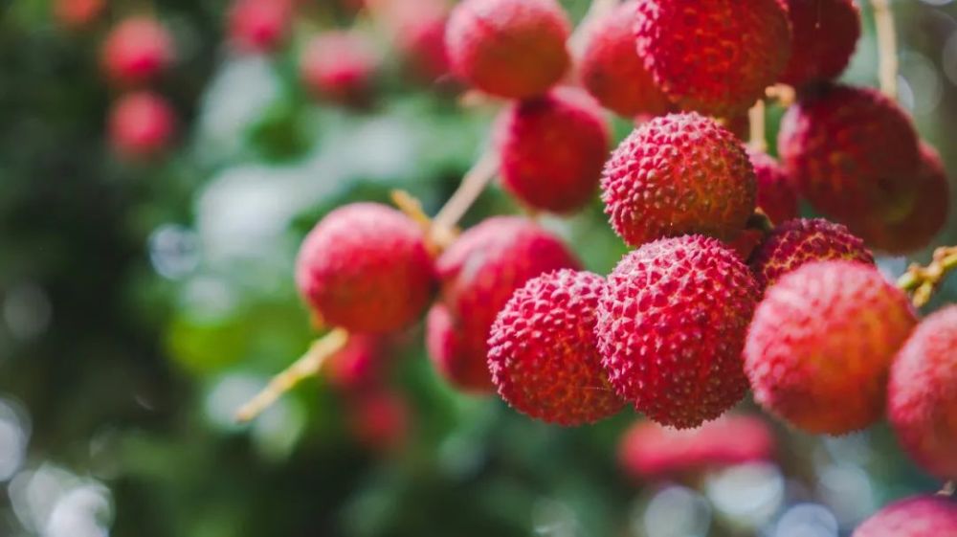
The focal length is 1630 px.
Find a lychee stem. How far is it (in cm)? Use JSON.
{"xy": [294, 373], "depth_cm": 36.8}
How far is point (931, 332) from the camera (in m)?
0.246
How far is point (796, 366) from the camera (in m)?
0.256
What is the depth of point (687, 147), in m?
0.290
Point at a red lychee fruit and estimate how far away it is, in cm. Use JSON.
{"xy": [678, 329], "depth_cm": 27.3}
